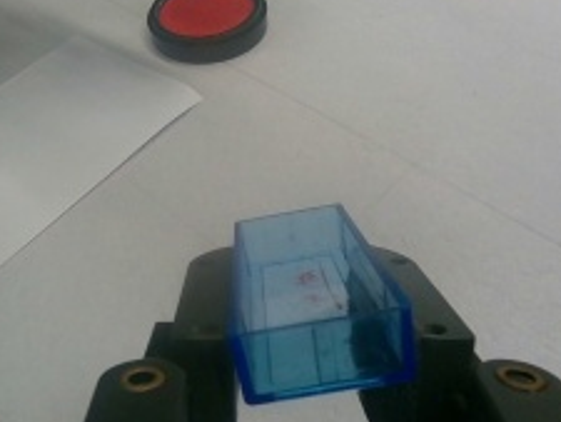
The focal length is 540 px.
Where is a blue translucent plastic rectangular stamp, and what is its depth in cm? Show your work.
Pixel: (320, 330)
Endpoints: (233, 313), (399, 289)
Size in pixels = sqrt((399 - 233)^2 + (313 - 289)^2) = 168 px
True size ≈ 2.5 cm
Distance from the camera = focal length * true size / size in pixels = 540 * 2.5 / 168 = 8.0 cm
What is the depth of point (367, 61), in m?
0.291
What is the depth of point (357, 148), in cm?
25.5
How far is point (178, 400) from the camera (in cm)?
6.8
